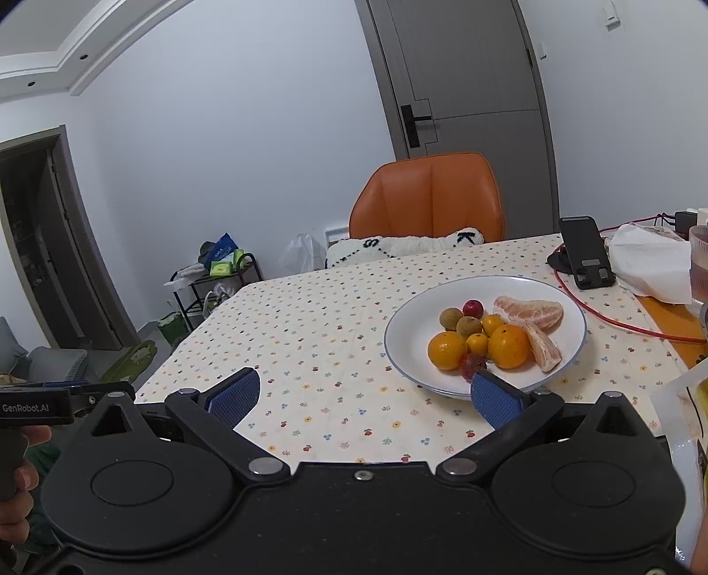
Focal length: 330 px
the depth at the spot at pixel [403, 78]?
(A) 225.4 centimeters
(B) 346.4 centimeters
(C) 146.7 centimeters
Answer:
(C) 146.7 centimeters
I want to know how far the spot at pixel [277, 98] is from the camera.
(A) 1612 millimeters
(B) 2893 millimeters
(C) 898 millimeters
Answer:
(A) 1612 millimeters
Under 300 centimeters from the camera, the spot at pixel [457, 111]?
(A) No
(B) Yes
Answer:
(B) Yes
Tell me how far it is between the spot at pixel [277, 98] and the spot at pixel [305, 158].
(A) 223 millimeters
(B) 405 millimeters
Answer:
(B) 405 millimeters
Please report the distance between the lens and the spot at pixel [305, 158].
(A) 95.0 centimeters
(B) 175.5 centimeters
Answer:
(B) 175.5 centimeters
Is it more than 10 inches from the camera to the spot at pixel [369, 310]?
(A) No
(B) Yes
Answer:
(B) Yes
